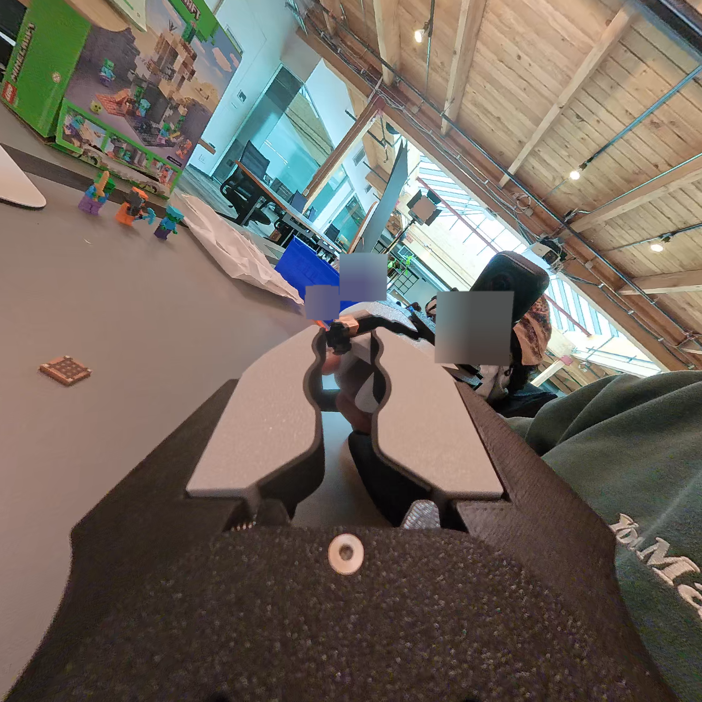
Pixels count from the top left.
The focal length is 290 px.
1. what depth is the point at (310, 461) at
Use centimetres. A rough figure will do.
Approximately 7 centimetres
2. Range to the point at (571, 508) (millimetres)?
Approximately 60 millimetres
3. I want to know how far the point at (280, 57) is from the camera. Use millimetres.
Approximately 4871 millimetres
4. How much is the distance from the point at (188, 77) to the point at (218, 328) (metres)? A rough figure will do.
Approximately 0.42 metres
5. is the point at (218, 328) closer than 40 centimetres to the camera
Yes
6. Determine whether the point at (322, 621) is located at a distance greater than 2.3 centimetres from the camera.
Yes
